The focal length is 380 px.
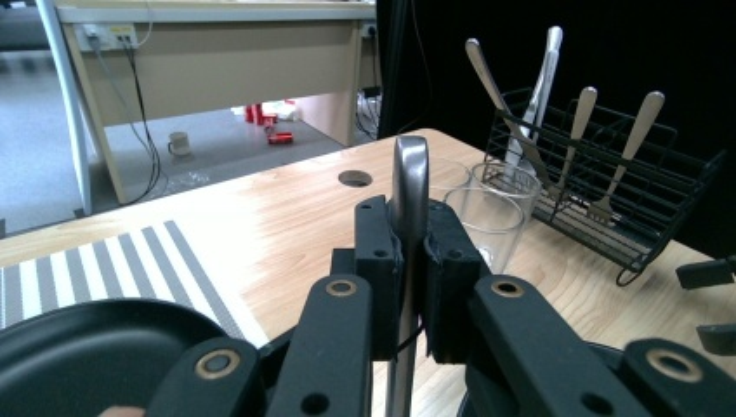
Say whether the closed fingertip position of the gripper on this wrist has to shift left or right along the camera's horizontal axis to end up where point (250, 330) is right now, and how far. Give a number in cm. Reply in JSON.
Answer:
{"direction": "left", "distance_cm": 10.5}

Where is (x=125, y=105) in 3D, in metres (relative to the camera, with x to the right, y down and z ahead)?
(-0.884, -0.378, 1.370)

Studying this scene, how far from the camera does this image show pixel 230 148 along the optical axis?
6.696 ft

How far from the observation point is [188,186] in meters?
1.686

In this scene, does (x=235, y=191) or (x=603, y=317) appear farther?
(x=235, y=191)

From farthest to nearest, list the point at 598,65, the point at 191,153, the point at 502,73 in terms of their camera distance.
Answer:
the point at 191,153 → the point at 502,73 → the point at 598,65

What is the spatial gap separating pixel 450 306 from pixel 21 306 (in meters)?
0.387

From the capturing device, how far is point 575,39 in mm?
1097

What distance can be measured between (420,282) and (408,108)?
5.495 feet

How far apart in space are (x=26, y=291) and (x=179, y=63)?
1327 millimetres

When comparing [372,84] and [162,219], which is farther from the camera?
[372,84]

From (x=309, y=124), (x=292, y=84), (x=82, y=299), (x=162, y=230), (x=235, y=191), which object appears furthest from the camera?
(x=309, y=124)

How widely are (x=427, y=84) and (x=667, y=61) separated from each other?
866 mm

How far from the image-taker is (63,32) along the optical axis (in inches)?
46.16

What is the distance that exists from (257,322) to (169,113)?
4.718 ft

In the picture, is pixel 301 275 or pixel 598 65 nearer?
pixel 301 275

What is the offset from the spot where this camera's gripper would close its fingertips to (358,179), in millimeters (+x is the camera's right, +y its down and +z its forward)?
(-22, -48, 424)

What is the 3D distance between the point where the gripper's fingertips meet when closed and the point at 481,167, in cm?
26.9

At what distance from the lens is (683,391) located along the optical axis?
0.049 metres

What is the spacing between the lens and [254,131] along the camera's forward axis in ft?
7.427

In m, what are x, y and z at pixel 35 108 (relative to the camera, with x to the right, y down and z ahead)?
(-2.004, -0.603, 2.259)

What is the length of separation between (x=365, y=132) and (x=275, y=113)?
0.627 metres

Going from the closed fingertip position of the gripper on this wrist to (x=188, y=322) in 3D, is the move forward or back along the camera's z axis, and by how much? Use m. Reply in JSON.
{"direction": "forward", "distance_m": 0.170}

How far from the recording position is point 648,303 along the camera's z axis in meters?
0.378

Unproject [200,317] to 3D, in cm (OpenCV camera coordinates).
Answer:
(-12.6, 8.2, 28.4)

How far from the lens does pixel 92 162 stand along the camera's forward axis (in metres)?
1.626

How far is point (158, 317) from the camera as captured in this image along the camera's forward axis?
287 millimetres
